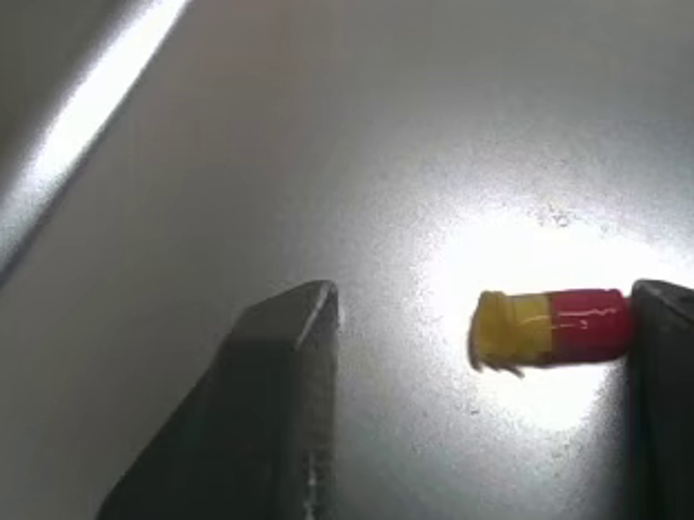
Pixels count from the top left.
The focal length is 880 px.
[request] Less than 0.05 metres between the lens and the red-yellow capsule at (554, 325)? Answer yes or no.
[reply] no
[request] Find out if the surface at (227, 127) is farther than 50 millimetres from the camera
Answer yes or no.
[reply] yes
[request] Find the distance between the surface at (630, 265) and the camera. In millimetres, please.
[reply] That's 106 millimetres.
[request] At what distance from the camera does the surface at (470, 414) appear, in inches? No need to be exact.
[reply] It's 4 inches away.
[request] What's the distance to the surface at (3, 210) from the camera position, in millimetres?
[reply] Maybe 111 millimetres.
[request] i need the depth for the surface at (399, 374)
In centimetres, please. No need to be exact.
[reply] Somewhere near 10 centimetres.
